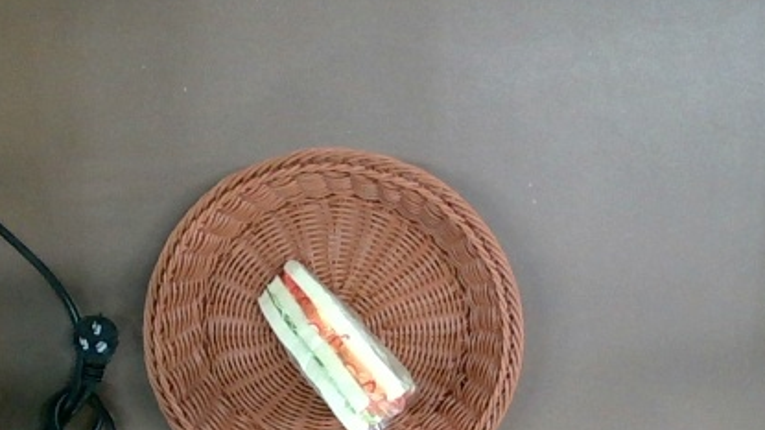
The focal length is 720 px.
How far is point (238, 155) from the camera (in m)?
0.571
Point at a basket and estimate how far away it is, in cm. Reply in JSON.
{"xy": [216, 397], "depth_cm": 59.8}
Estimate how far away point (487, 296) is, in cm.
55.4
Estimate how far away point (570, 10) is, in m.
0.548
